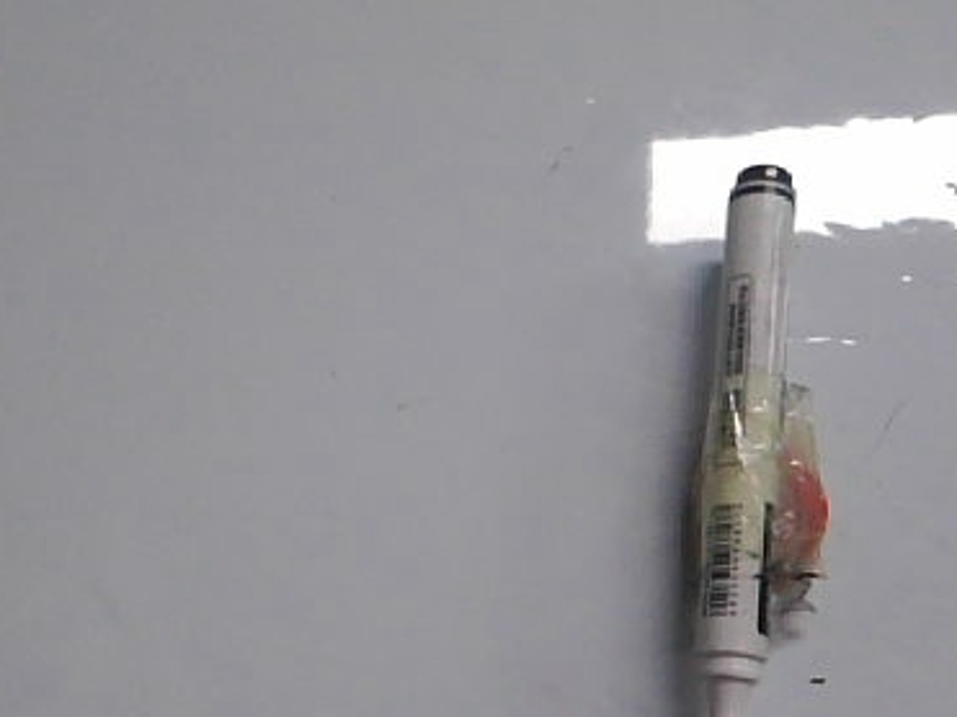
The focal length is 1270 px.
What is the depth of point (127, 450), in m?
0.290
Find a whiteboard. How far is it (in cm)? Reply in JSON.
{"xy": [181, 496], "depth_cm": 28.7}
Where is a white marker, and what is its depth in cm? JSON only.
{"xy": [744, 496], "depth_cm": 26.2}
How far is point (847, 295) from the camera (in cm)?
30.1
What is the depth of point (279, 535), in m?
0.284
